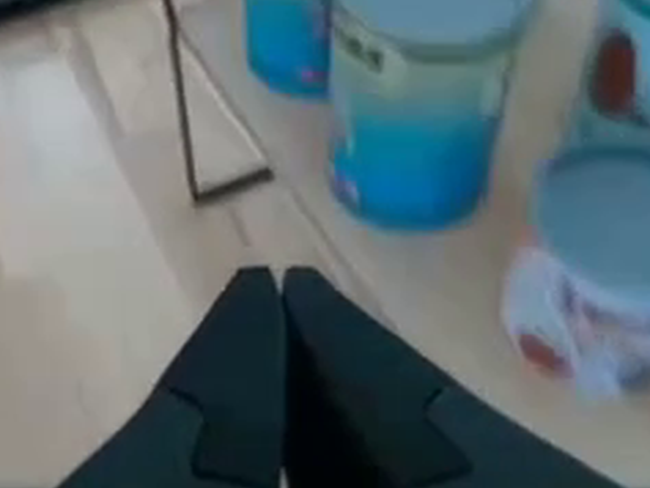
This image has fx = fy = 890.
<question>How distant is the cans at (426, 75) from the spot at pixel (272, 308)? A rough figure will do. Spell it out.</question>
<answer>two hundred eighteen millimetres</answer>
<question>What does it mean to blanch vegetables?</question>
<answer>Boil briefly, then cool in ice water</answer>
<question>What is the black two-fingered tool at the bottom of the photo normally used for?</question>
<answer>Gripping and picking things up</answer>
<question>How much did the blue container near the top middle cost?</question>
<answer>Can't tell from the photo</answer>
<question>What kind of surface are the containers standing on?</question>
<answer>They are standing on a light beige, wood-like surface.</answer>
